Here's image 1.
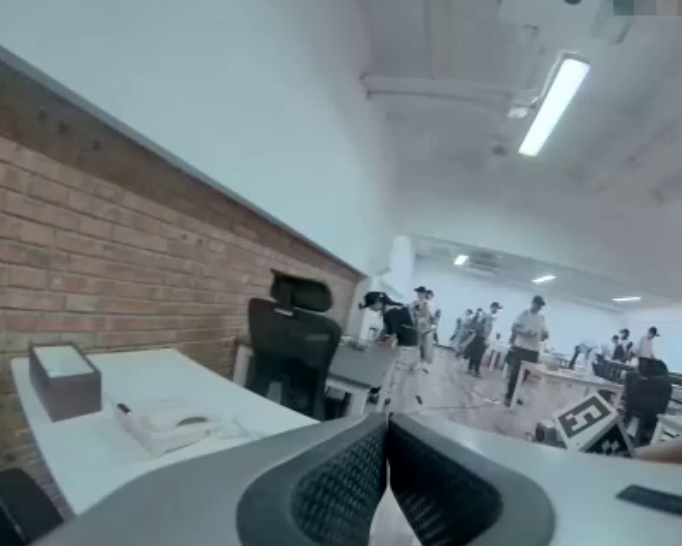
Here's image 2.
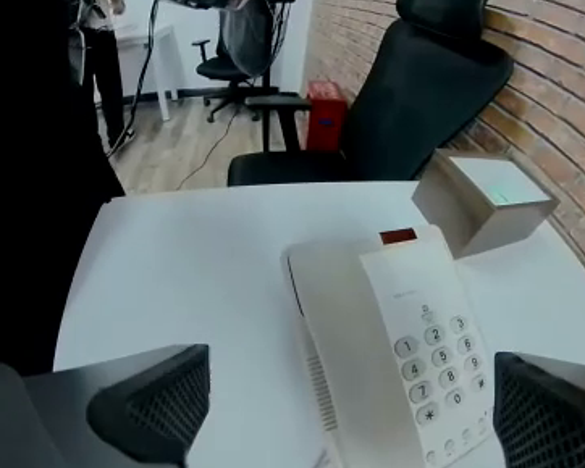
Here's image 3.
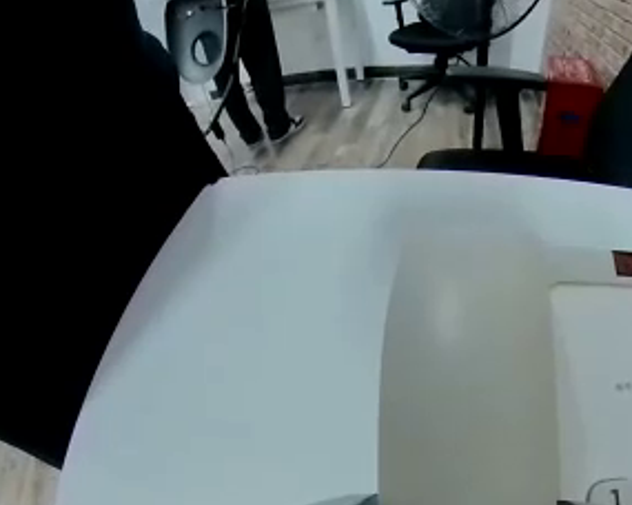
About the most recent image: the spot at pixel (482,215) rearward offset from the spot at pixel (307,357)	0.04 m
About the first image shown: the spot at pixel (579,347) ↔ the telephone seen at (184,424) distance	5.63 m
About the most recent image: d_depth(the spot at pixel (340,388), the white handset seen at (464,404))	0.10 m
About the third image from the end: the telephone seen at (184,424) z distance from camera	0.45 m
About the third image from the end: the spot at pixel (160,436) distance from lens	0.39 m
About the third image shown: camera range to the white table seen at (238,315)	0.25 m
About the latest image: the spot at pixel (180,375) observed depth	0.24 m
